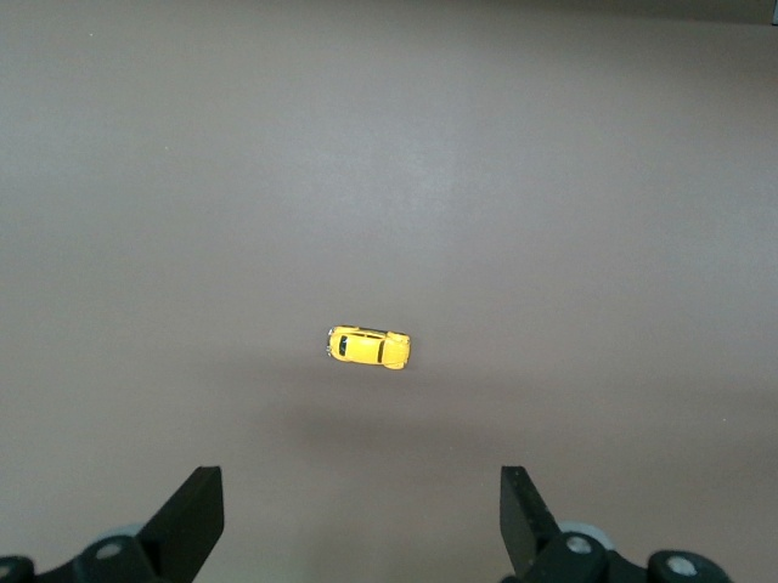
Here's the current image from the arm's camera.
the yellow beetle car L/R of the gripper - Left
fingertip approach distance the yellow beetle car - 0.440 m
